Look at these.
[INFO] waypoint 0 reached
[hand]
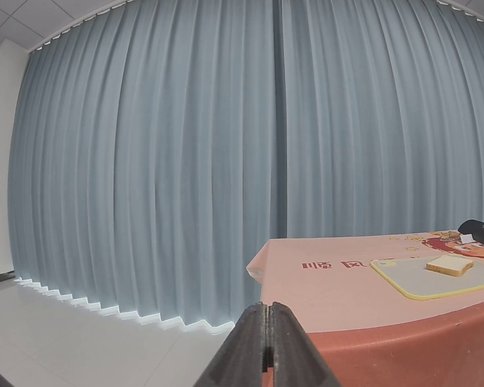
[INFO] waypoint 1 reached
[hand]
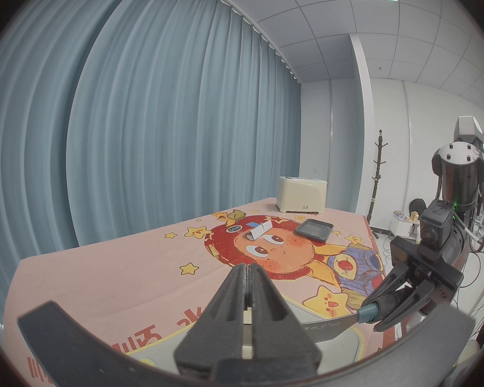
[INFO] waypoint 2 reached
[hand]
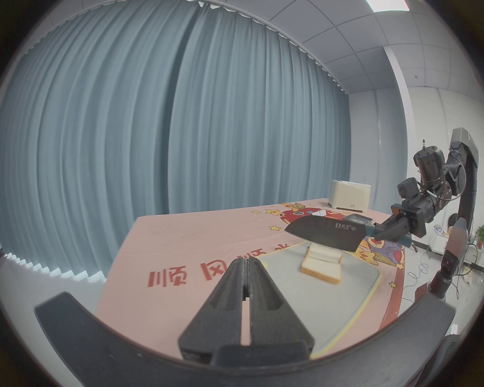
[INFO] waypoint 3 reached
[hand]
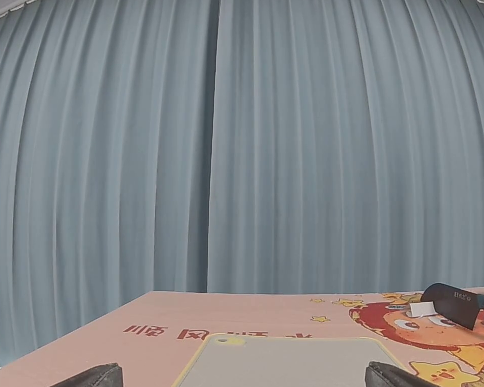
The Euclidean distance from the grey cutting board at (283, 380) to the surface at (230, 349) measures 0.10 m.
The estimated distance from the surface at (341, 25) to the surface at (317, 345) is 1.70 m.
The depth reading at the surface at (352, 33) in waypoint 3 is 1.38 m.
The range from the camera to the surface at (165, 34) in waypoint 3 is 1.38 m.
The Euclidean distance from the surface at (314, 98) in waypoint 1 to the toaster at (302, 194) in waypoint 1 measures 2.88 m.
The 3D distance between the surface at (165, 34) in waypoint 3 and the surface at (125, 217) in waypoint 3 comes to 1.05 m.
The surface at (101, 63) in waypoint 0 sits 1.49 m from the camera.
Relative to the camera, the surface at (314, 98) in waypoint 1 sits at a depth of 2.37 m.
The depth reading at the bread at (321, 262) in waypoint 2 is 0.21 m.
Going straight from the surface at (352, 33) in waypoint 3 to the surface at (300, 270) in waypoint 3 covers 1.37 m.
